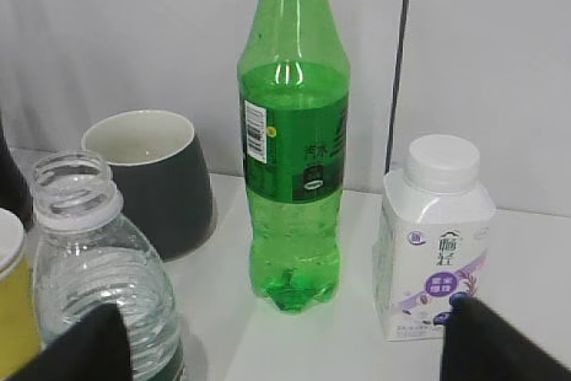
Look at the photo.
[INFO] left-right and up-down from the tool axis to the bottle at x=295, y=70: Right 0.7cm and up 1.8cm.
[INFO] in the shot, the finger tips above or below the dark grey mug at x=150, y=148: Below.
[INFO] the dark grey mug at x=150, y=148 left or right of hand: Left.
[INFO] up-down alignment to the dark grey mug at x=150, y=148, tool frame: Down 6.3cm.
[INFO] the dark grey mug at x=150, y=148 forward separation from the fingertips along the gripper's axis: 33.9cm.
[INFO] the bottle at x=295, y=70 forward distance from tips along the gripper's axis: 20.7cm.
